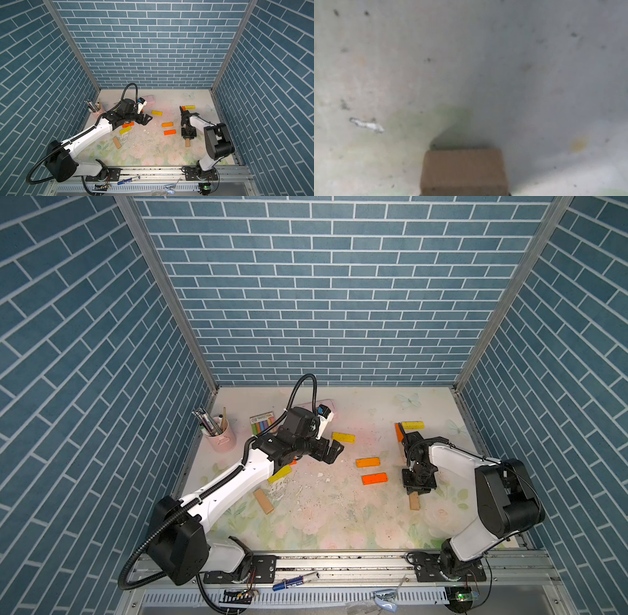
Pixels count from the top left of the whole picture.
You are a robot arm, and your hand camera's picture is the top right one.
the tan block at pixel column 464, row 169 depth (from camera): 7.7 cm.
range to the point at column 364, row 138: 7.7 cm.
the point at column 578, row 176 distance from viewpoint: 10.1 cm.
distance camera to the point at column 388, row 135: 7.8 cm.
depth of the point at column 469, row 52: 6.3 cm.
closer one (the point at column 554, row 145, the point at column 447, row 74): The point at column 447, row 74.
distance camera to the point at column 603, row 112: 8.1 cm.
